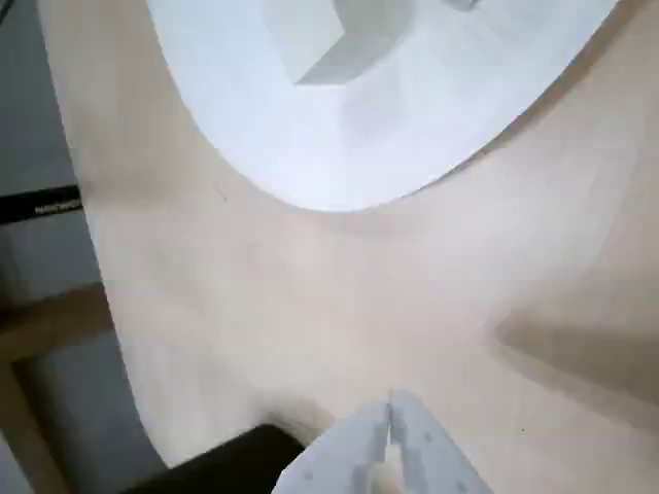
Quick one: depth of the spot at (269, 471)? Report lengths in cm. Round it. Answer in JSON.
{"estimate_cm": 18}
Between the spot at (269, 471) and the spot at (355, 399), how far is it? Report lengths in cm. Round it. Answer in JSON.
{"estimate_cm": 7}
the camera and the spot at (355, 399) more than 8 cm apart? Answer in JSON.
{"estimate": true}
camera to the spot at (285, 440) distance pls
Report lengths in cm. Round it. Answer in JSON.
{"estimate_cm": 20}
